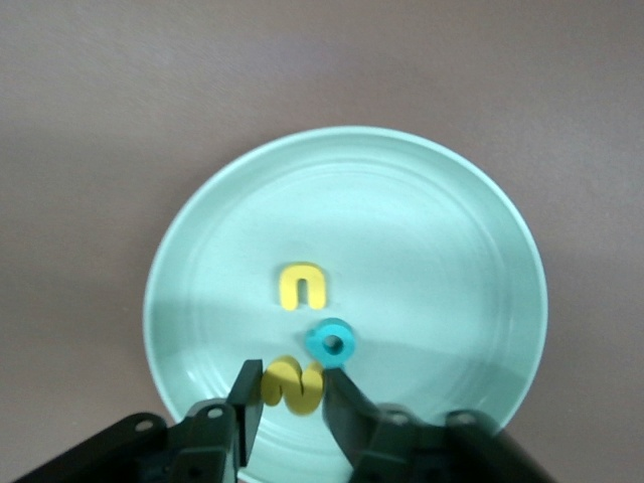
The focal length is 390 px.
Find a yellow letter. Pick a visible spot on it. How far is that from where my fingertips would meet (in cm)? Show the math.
Where the fingertips would meet: pixel (298, 384), depth ~ 16.4 cm
Yellow letter: pixel (283, 379), depth ~ 14.8 cm
Ahead = object depth - fingertip depth = 14.8 - 16.4 = -1.6 cm
Right of the fingertips ~ -0.5 cm
Down from the fingertips ~ -0.8 cm
Straight-line distance = sqrt(ahead**2 + right**2 + down**2) = sqrt((-1.6)**2 + (-0.5)**2 + (-0.8)**2) = 1.9 cm
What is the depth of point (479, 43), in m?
0.190
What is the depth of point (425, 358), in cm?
21.6
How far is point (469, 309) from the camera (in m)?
0.209
